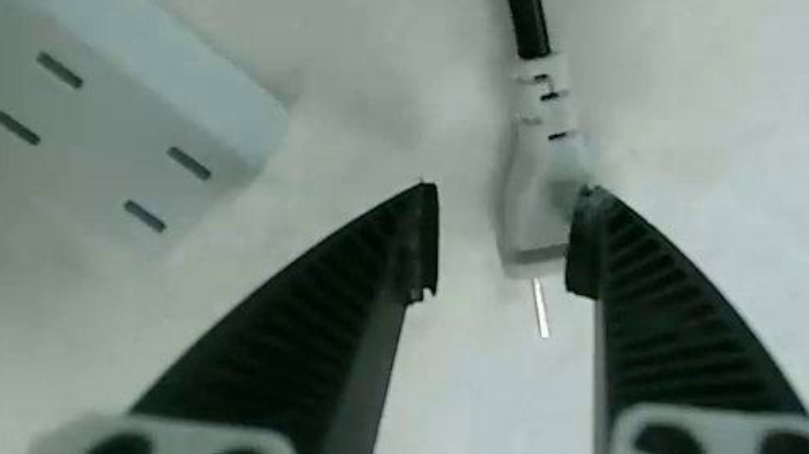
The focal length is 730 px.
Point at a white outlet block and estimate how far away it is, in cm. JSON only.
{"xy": [104, 111], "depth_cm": 10.9}
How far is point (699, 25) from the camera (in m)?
0.125
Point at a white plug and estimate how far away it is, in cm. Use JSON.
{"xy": [543, 162], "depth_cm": 12.8}
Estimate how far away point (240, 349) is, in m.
0.091
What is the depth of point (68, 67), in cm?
10.7
